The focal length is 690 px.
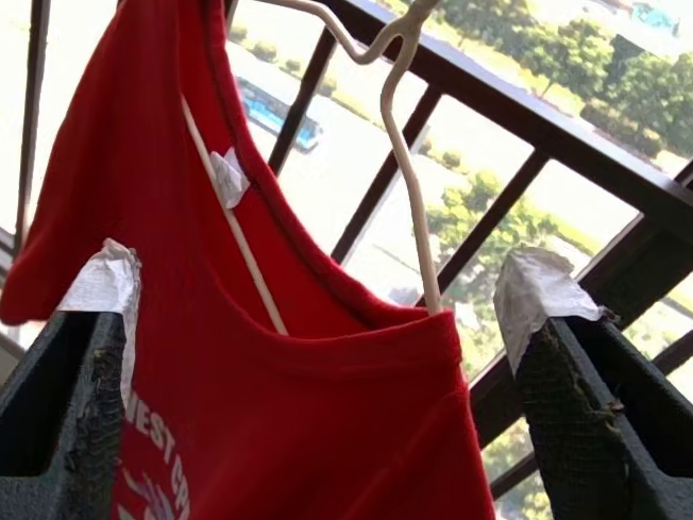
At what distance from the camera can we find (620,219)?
65.3 centimetres

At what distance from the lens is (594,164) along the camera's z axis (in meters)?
0.607

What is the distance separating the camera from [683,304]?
2.182 ft

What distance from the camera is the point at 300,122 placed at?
0.723 metres

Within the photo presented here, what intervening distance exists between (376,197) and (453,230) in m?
0.084

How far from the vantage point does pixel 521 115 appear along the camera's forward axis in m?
0.610

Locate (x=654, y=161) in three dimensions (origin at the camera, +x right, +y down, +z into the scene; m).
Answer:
(0.259, -0.083, 0.634)

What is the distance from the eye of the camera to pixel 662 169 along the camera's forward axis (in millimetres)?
637

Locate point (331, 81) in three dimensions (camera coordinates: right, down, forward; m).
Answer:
(-0.017, -0.172, 0.689)

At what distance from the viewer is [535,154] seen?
2.110ft

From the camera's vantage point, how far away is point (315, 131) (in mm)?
722

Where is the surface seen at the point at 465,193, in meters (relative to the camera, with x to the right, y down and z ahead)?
(0.111, -0.063, 0.693)

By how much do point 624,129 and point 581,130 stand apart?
39 millimetres

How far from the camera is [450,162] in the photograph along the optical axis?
0.683 m

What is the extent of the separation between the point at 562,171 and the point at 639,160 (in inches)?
2.43
